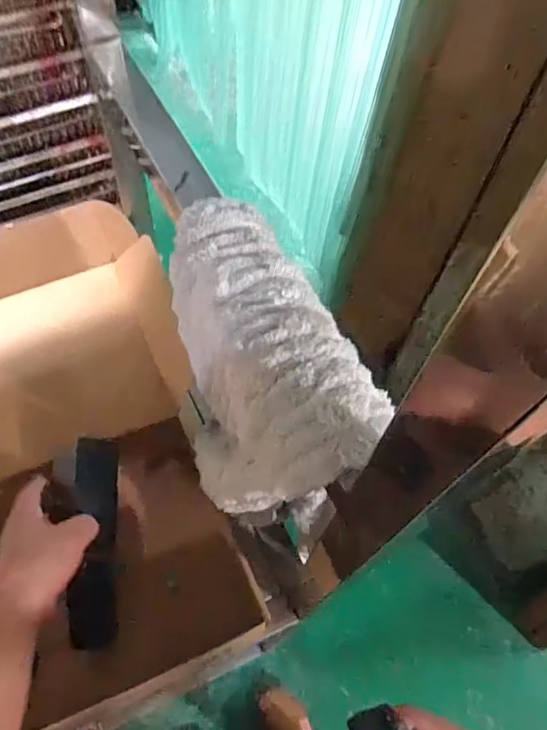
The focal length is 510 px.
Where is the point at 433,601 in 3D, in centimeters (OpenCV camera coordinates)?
(43.8, 65.7, 136.9)

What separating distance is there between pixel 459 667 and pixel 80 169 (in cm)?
146.1

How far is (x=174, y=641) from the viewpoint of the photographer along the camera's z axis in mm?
554

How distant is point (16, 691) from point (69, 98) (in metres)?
0.805

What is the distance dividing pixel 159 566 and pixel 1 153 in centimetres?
66.9

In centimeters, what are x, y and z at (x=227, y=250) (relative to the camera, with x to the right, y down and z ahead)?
(-3.2, -7.5, 35.3)

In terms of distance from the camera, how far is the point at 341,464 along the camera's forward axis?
0.273 meters

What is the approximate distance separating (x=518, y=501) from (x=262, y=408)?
1125mm

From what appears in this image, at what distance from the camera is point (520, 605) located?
1302 millimetres

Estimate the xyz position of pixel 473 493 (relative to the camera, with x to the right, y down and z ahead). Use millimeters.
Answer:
(517, 342, 1336)

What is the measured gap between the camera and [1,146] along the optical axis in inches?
31.08

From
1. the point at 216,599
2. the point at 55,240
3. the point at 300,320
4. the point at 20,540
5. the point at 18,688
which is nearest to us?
the point at 300,320

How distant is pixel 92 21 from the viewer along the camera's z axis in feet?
1.640

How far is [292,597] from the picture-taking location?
586 mm

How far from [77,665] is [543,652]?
123.6cm

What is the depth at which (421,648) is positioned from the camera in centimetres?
132.3

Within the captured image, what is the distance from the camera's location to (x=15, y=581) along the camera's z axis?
38.3 centimetres

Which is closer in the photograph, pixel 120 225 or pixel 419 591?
pixel 120 225

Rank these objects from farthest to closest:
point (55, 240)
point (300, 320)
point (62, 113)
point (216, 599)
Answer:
point (62, 113), point (55, 240), point (216, 599), point (300, 320)

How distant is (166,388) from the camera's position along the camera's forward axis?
61.7 cm

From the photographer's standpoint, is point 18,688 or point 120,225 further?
point 120,225

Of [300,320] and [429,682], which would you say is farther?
[429,682]

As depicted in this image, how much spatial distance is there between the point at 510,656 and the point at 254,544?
1083 mm
